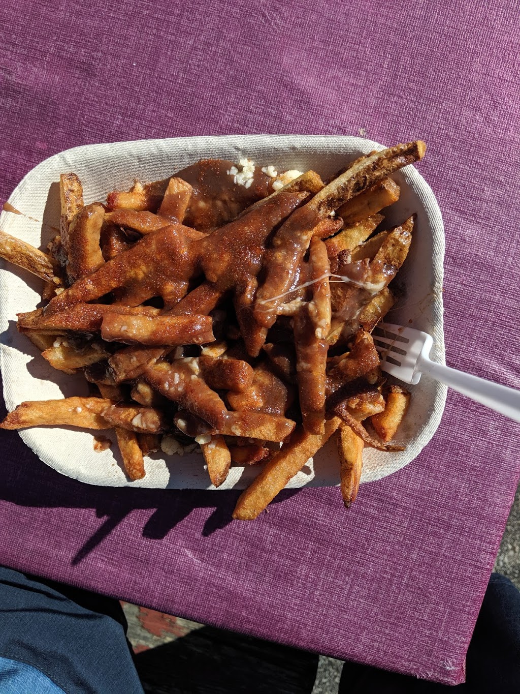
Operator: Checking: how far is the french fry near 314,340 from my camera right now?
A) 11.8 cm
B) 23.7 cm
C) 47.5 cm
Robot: B)
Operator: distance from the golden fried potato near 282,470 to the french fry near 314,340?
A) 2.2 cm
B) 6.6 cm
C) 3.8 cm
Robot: B)
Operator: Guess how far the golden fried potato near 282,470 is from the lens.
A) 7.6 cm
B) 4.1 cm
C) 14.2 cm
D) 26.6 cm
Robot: D)
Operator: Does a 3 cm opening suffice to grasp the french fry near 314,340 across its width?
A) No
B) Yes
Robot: B)
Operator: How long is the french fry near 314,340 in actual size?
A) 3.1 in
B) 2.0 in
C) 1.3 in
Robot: A)
